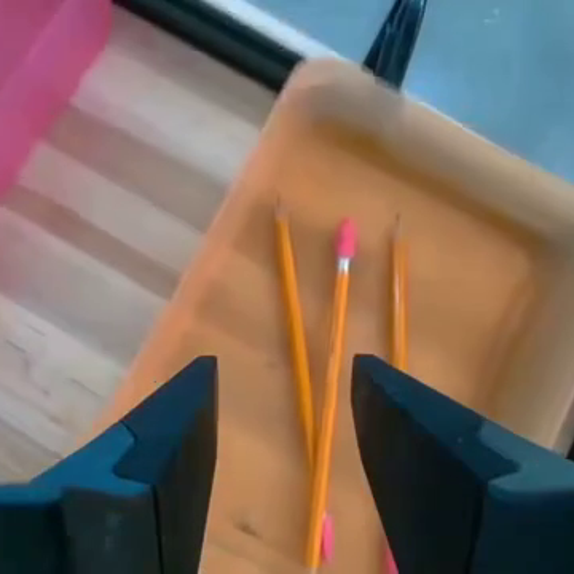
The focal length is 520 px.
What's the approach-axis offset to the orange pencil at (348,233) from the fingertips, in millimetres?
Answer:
196 mm.
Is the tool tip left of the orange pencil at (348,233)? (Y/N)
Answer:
Y.
